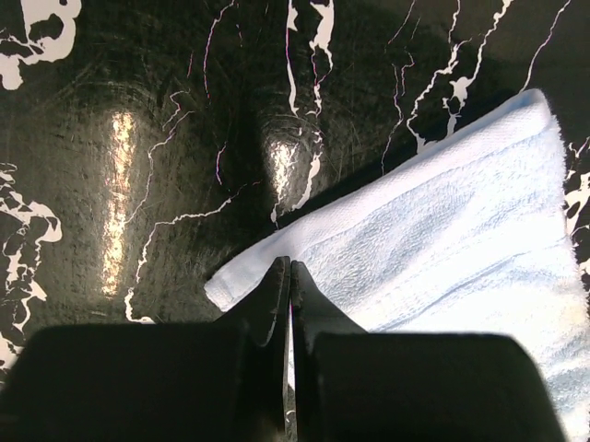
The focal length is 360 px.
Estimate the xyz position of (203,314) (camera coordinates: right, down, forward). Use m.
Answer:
(-0.044, 0.043, 0.169)

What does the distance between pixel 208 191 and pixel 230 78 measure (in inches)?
1.75

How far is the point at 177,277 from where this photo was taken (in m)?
0.159

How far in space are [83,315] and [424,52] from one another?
18.3cm

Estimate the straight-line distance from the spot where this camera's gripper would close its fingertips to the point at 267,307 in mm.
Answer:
55

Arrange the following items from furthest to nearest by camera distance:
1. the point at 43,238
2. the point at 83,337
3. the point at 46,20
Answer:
1. the point at 43,238
2. the point at 46,20
3. the point at 83,337

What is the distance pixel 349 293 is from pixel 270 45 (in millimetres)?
113

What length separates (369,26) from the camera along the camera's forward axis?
5.35 inches

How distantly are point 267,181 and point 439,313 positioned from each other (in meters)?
0.117

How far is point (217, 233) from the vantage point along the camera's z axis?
15.5cm

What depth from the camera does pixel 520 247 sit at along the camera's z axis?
184mm

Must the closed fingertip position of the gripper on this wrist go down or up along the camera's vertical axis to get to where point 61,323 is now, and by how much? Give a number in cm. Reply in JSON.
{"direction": "down", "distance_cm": 2.4}

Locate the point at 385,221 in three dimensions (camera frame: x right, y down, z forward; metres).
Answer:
(0.041, -0.001, 0.163)

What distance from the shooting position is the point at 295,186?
155mm

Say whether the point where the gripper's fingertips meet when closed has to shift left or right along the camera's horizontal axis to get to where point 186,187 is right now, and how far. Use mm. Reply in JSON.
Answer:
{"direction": "left", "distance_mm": 42}

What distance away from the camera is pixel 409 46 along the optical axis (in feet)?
0.465

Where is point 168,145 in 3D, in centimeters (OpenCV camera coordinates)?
(-4.9, -3.1, 13.7)

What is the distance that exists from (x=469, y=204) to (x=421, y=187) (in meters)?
0.027

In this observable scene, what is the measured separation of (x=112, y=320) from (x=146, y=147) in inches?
3.20

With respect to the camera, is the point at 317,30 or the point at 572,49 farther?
the point at 572,49

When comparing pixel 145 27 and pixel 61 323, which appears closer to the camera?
pixel 145 27

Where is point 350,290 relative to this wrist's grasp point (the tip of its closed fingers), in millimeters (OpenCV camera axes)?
(28, 12, 23)

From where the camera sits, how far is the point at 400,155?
159mm

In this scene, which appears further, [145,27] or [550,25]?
[550,25]

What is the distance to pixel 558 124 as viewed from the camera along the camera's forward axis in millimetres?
157

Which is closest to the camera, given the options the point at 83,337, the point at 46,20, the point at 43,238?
the point at 83,337

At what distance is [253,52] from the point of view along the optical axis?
131 millimetres
